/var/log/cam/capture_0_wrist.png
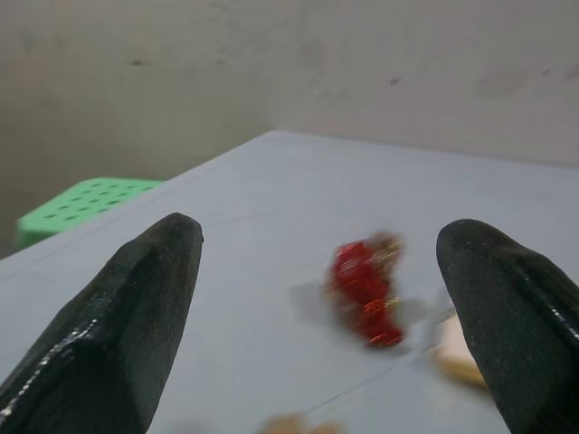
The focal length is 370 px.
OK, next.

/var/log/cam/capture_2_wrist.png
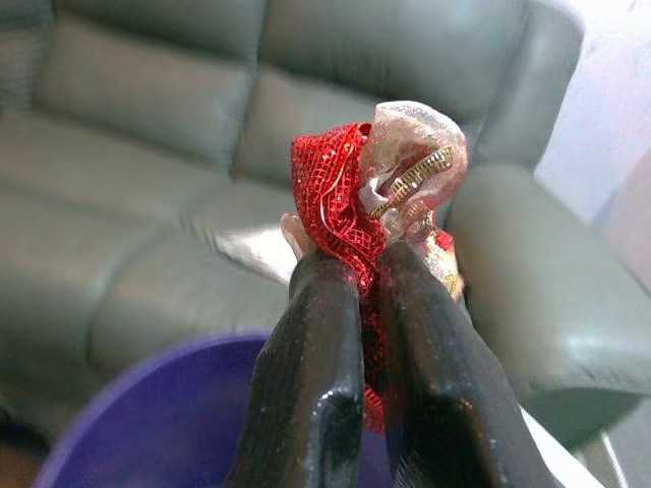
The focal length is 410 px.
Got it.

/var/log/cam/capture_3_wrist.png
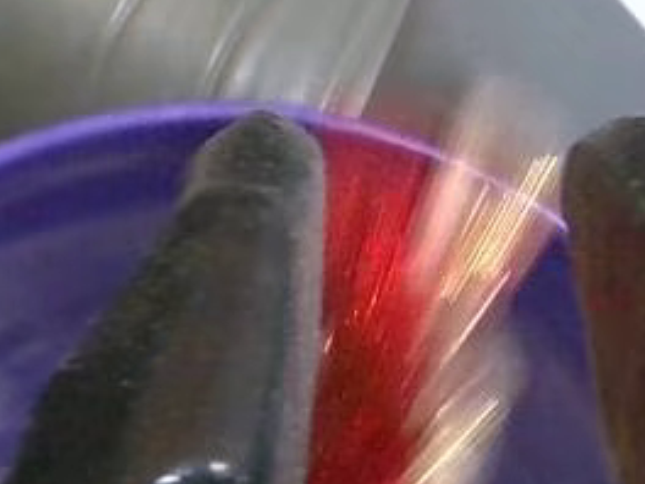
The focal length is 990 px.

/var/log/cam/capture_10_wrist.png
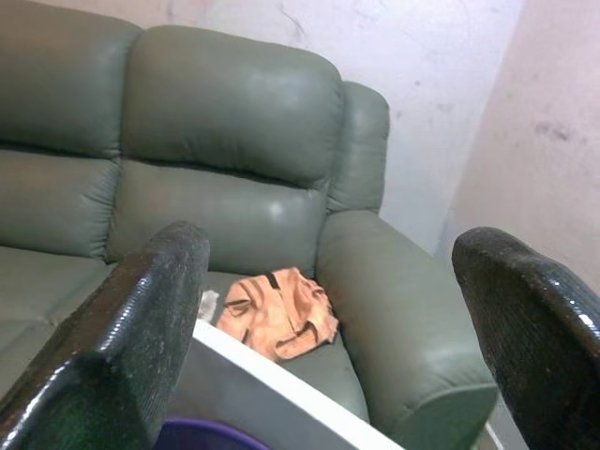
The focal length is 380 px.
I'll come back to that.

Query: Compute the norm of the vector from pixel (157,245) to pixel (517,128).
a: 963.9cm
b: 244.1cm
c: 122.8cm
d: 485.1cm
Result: c
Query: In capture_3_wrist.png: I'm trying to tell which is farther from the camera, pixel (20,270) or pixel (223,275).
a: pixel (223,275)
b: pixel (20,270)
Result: b
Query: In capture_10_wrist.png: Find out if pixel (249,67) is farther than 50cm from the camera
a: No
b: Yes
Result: b
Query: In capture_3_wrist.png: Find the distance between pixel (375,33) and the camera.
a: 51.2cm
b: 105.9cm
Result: a
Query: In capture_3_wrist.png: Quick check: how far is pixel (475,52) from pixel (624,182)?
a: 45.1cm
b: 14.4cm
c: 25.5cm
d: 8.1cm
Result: c
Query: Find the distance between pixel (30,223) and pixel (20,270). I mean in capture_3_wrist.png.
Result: 2.0cm
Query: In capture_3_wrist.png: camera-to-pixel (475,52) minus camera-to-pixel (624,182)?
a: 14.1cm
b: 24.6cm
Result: b
